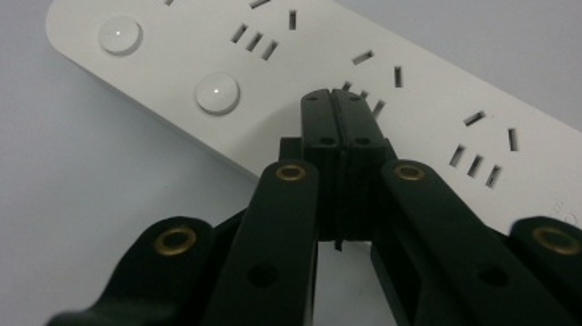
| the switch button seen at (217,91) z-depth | 0.115 m. |
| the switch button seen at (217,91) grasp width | 0.014 m. |
